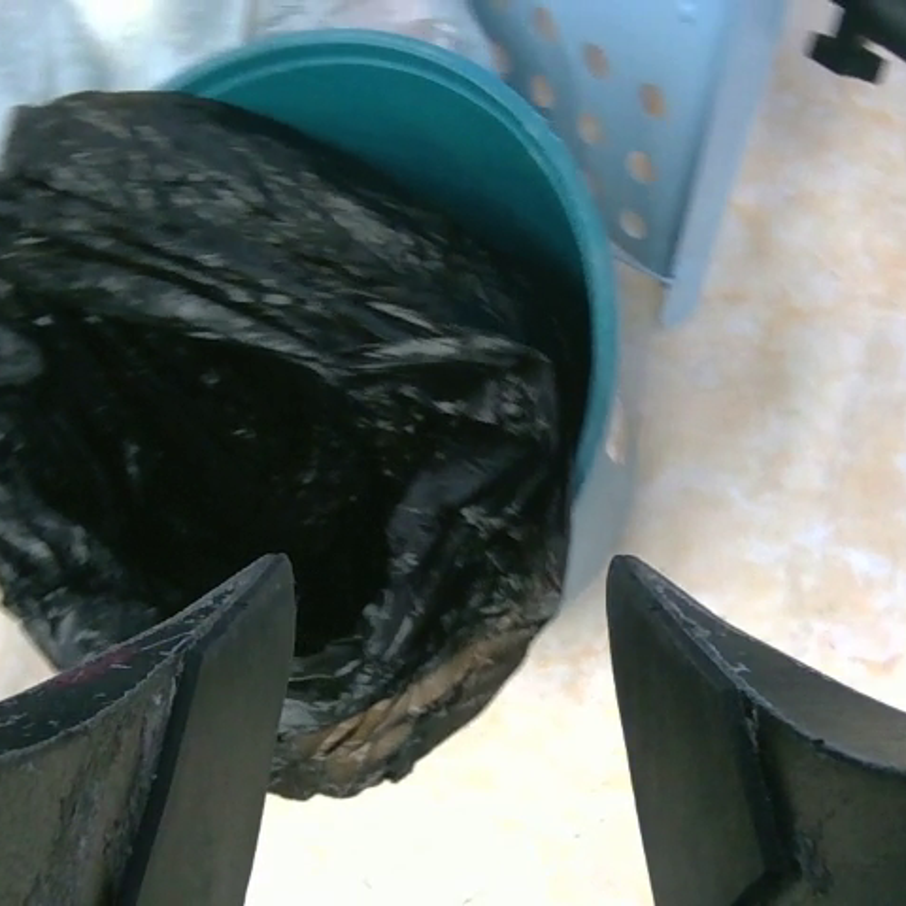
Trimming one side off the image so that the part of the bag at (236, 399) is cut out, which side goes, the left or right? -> Left
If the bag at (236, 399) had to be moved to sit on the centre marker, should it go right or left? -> Right
